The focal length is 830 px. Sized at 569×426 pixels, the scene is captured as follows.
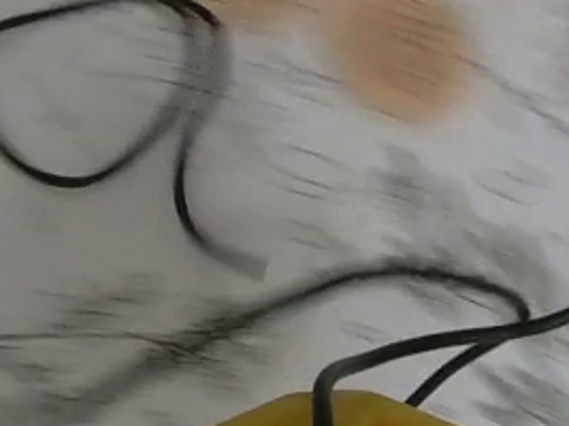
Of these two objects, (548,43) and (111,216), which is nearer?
(111,216)

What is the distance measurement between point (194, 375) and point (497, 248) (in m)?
0.06

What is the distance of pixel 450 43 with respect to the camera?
162mm

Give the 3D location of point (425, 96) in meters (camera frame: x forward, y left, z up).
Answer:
(0.160, -0.027, 0.023)

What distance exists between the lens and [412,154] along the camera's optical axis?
0.16 metres

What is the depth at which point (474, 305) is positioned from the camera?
16.1cm

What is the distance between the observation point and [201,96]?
0.493 ft

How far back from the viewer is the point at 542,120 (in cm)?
16.5

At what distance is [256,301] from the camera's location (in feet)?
0.50

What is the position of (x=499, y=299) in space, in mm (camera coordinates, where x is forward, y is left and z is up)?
(162, -42, -16)

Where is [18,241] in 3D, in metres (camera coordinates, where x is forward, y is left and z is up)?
(0.143, 0.045, -0.005)

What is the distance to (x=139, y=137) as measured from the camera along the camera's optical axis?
148mm

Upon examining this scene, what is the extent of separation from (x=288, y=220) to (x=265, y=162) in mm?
11

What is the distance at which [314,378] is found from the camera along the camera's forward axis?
0.15 metres

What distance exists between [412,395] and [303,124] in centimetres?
5.4

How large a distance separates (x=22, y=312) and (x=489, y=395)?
3.41 inches

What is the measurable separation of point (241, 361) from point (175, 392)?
1.3cm

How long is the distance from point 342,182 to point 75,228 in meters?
0.05

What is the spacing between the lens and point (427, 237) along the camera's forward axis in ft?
0.52
